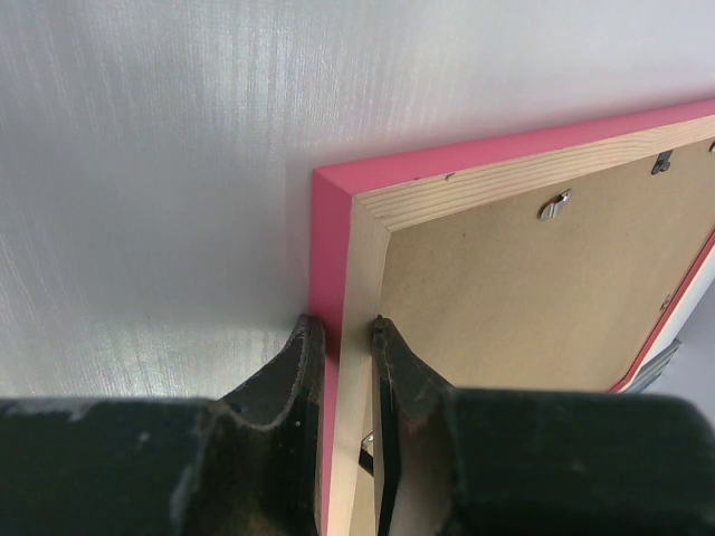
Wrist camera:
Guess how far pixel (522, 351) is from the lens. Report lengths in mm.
about 259mm
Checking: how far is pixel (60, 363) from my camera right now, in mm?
about 107mm
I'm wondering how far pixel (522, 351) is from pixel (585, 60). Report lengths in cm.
about 15.7cm
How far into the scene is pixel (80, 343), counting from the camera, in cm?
about 10.8cm
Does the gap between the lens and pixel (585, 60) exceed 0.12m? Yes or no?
yes
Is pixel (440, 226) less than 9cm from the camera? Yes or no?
no
